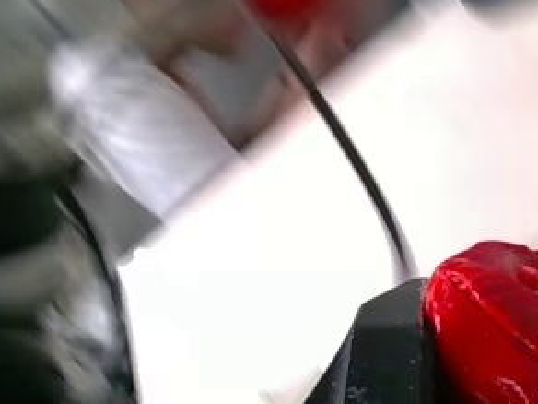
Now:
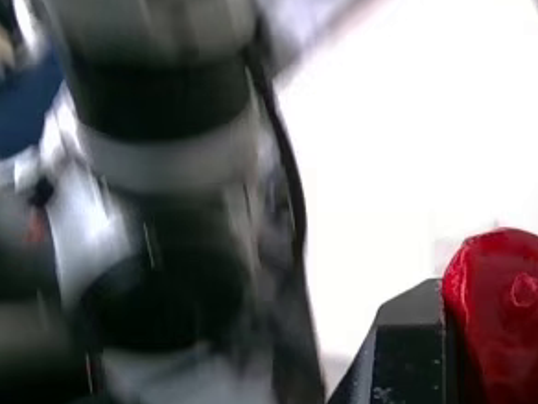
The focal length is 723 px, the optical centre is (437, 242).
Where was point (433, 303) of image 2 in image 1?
on the gripper
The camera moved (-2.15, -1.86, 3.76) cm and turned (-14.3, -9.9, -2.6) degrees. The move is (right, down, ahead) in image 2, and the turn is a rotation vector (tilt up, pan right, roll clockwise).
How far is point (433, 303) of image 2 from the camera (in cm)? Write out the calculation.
In image 1: it moves with the camera, so can't triangulate
Depth by eye ≈ 8.2 cm
